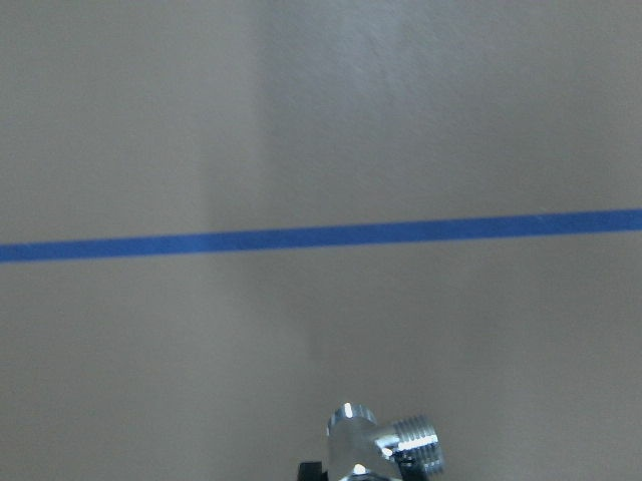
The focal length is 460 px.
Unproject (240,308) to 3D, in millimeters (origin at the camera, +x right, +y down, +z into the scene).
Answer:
(-40, 34, 228)

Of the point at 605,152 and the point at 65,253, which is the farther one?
the point at 65,253

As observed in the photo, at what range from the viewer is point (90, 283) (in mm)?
235

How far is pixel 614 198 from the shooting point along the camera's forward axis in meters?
0.212

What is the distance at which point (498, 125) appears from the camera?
0.710 feet

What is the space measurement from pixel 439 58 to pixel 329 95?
5.5 cm

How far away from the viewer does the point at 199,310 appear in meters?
0.230

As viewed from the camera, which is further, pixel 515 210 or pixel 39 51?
pixel 39 51

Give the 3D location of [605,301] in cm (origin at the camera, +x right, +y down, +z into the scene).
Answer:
(13.1, 2.9, 21.3)

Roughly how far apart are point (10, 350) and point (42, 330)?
0.021 meters

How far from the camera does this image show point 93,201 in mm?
235

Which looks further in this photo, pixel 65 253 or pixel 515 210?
pixel 65 253

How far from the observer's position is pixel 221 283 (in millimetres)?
229

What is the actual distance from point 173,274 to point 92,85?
10.4 cm

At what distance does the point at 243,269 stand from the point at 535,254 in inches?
5.46

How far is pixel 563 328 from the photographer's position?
8.45 inches

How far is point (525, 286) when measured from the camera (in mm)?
216

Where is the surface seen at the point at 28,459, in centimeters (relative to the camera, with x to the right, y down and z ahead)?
(-15.3, 11.5, 24.0)

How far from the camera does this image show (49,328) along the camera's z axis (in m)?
0.238

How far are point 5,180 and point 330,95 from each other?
173 mm

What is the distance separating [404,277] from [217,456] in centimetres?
12.9
